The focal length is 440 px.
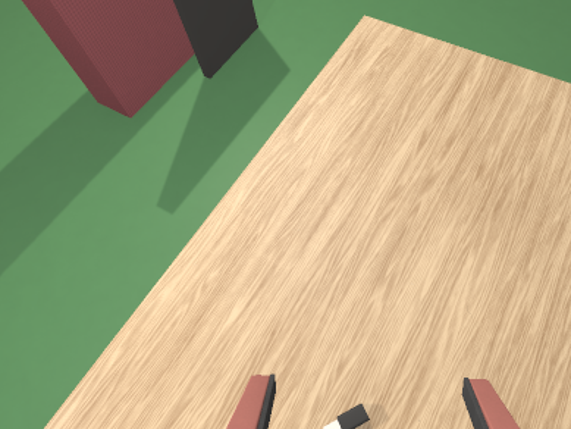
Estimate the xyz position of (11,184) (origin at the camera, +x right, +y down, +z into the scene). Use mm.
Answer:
(-1002, -114, 1765)

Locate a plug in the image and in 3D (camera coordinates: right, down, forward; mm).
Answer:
(347, 422), at (59, 191, 410)

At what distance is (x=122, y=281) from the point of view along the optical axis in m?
1.51

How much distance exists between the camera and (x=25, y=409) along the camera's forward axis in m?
1.37

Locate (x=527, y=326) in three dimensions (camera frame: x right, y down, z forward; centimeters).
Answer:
(25.0, 11.6, 43.3)

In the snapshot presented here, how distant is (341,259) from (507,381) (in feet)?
0.68

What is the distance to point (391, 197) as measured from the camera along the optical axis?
1.721 feet

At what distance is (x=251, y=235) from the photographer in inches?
20.81

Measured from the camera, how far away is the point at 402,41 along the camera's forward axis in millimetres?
644

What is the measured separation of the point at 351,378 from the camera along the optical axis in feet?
1.44

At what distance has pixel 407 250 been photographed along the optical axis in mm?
491

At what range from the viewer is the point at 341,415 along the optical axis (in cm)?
41.5
